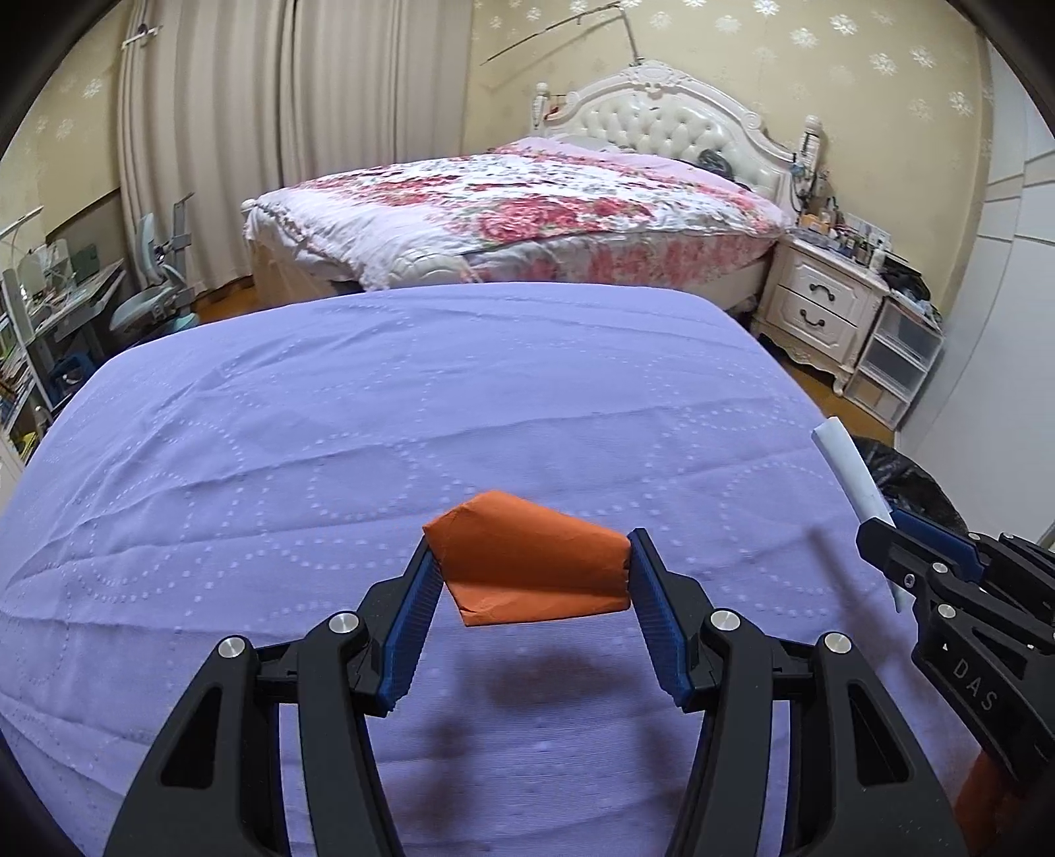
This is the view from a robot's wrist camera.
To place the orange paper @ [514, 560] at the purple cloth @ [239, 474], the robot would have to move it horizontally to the left in the image.
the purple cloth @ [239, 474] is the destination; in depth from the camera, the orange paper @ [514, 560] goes farther
